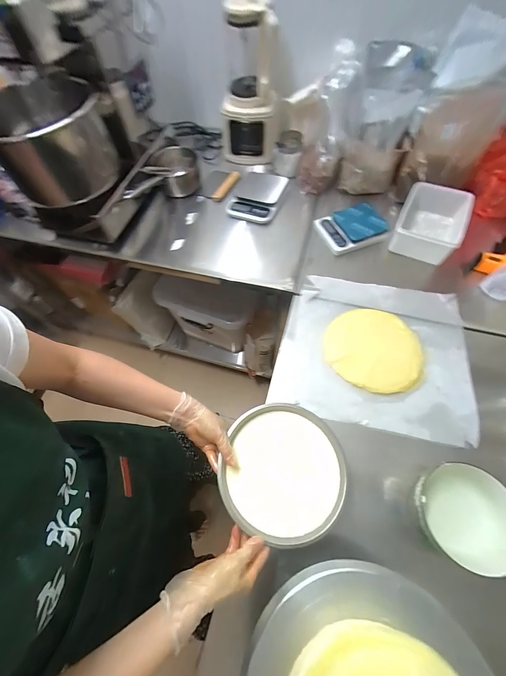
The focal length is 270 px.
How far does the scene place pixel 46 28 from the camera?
65.9 cm

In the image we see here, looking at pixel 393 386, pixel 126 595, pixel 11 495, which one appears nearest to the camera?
pixel 11 495

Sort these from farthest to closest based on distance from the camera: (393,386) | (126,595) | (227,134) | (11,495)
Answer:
(227,134), (393,386), (126,595), (11,495)

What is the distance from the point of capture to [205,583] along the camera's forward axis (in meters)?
0.344

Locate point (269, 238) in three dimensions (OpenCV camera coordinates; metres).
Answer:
(0.046, -0.302, 0.824)

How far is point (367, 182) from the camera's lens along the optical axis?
85.3 centimetres

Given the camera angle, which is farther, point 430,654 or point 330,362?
point 330,362

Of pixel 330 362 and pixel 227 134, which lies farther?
pixel 227 134

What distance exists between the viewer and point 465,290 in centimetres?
72.5

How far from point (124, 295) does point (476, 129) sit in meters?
1.236

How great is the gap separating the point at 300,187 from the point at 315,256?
0.265 meters

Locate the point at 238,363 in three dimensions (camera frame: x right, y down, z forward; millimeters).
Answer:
(-80, 133, 1361)

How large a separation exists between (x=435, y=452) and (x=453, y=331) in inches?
10.87

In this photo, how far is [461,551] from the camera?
0.445 metres

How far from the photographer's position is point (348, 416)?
1.835 ft

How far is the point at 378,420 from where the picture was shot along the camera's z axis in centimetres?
54.8

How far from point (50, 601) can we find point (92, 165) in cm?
89.5

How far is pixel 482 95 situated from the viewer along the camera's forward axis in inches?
24.52

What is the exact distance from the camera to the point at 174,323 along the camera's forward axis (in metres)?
1.344

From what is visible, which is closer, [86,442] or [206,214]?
[86,442]

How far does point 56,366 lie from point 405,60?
112.1 centimetres

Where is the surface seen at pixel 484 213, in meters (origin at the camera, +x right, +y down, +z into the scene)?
(0.652, -0.352, 0.799)

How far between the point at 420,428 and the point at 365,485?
158 millimetres
